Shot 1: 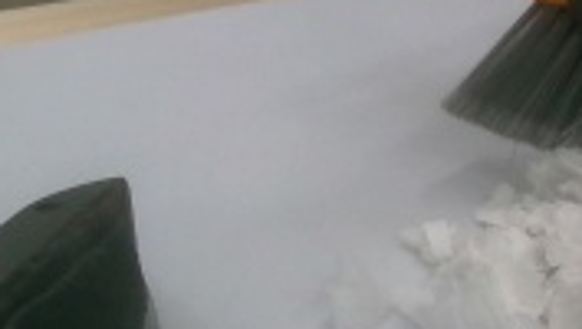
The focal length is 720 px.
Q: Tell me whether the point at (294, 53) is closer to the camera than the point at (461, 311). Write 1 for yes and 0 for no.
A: 0
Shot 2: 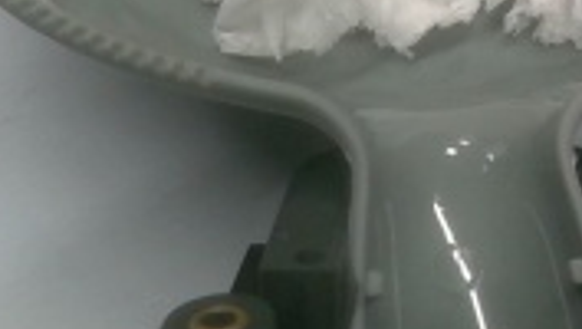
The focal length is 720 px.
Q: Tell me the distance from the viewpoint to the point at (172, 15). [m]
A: About 0.113 meters.
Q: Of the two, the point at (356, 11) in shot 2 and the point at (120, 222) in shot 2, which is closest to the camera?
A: The point at (356, 11) in shot 2.
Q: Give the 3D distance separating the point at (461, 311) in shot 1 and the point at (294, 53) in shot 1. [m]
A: About 0.221 meters.
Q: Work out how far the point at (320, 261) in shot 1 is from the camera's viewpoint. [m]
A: About 0.266 meters.
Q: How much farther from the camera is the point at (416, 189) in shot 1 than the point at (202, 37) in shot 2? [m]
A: 0.198 meters.
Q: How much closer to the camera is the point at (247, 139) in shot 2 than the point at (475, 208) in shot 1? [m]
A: 0.152 meters.
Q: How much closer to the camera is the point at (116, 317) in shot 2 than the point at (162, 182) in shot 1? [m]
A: 0.174 meters.
